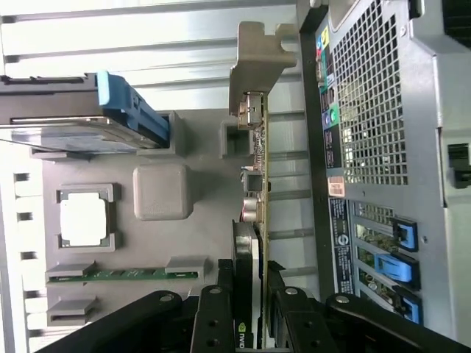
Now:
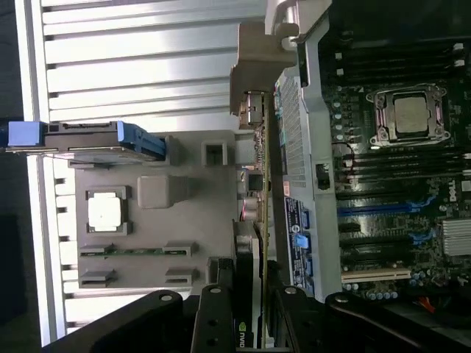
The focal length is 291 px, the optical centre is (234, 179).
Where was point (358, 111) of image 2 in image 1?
hidden
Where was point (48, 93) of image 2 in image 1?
[5, 57]
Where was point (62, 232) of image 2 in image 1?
[25, 246]
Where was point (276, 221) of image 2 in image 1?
[317, 230]
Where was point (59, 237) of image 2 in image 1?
[22, 254]
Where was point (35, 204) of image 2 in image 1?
out of view
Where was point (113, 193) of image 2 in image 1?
[96, 194]
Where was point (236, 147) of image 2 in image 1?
hidden
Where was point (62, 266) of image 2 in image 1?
[25, 293]
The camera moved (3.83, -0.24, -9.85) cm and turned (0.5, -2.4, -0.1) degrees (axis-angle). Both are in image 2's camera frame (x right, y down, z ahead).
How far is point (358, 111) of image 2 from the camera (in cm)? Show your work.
Match in image 1: hidden, so can't triangulate
Depth ≈ 36.6 cm
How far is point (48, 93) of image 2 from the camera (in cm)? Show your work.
Match in image 1: (5, 57)
Lens distortion: small
With the camera's turn undone = (5, 57) rotated by (-0.5, 2.4, 0.1) degrees = (25, 63)
Shift in y = 63 - 93 = -30 px
Pixels from centre = 63 - 179 = -116 px
Depth = (focal length * move down - pixels from centre * move ahead) / shift = (291 * (-0.24) - (-116) * (-9.85)) / (-30) = (-69.84 - 1142.6) / (-30) = -1212.44 / (-30) = 40.4 cm
